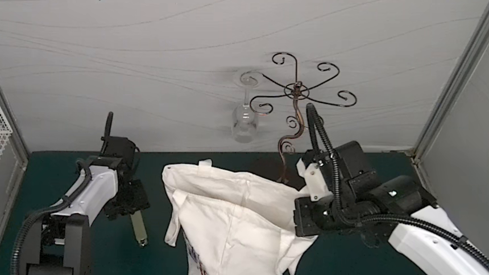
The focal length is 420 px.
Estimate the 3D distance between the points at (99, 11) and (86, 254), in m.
0.60
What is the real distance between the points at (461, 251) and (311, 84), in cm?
54.9
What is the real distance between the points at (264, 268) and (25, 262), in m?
0.42
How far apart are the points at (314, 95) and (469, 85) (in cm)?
45.0
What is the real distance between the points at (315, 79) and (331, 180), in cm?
41.7
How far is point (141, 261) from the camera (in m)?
1.03
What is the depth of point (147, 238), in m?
1.04
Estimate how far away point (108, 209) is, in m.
0.96
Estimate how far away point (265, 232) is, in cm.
75.7
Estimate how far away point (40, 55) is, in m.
1.01
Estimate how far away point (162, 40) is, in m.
1.00
